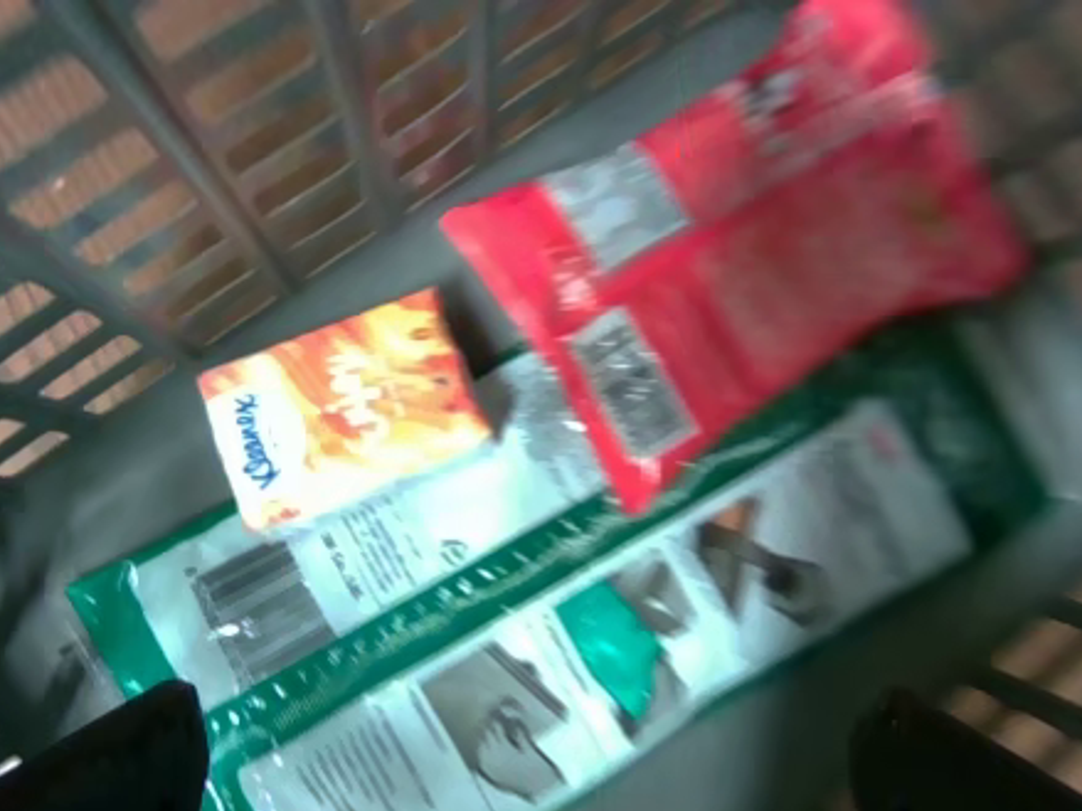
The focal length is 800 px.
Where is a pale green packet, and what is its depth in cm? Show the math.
Location: (471, 706)
Opposite edges: (547, 520), (662, 732)
Span in pixels = √((662 - 547)² + (732 - 520)²) = 241 px
Physical span ≈ 7.9 cm
Distance = focal length × physical span / span in pixels = 800 × 7.9 / 241 = 26.2 cm
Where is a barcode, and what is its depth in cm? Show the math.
Location: (646, 410)
Opposite edges: (593, 324), (666, 446)
Span in pixels = √((666 - 593)² + (446 - 324)²) = 142 px
Physical span ≈ 4.3 cm
Distance = focal length × physical span / span in pixels = 800 × 4.3 / 142 = 24.2 cm
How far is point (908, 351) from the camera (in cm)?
27.4
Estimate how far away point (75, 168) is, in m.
0.139
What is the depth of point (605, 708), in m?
0.255
